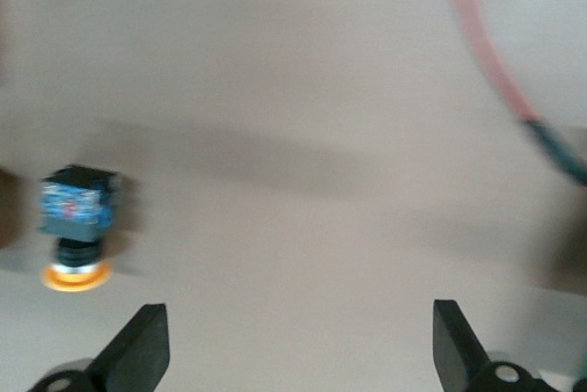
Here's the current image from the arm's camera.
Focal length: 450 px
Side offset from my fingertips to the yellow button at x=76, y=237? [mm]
left: 156 millimeters
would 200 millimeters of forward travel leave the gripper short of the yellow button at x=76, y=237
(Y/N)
N
